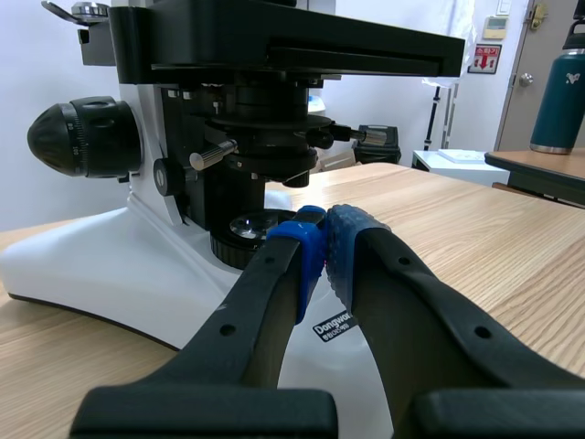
Seen from the camera, of the diaphragm @ (265, 124) and the black stage @ (302, 42) the further one is the diaphragm.
The camera depth at the spot at pixel (193, 107) is 19.7 cm.
Of the spot at pixel (366, 170) and the lamp lens @ (249, 226), the one with the larger depth is the spot at pixel (366, 170).
In camera coordinates, the spot at pixel (68, 383) has a depth of 20.3 cm.
The estimated depth of the spot at pixel (169, 213) from the camera is 23.4 cm.
From where the picture was taken, the spot at pixel (36, 396) is about 19.5 cm away.
The spot at pixel (81, 112) is at a depth of 22.2 cm.
